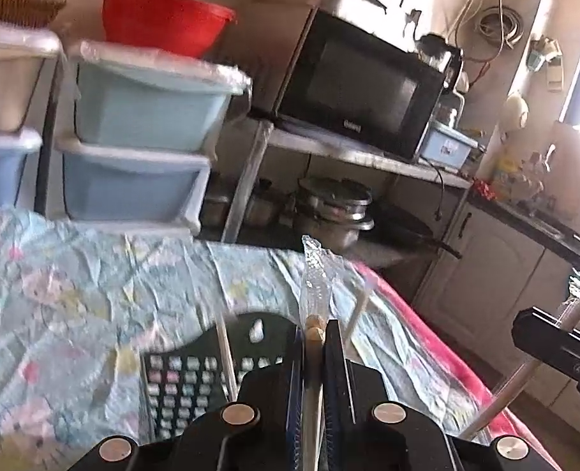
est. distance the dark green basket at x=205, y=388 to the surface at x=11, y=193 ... 22.0 inches.
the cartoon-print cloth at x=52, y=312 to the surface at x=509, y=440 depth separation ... 13.3 inches.
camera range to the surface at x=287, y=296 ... 24.4 inches.
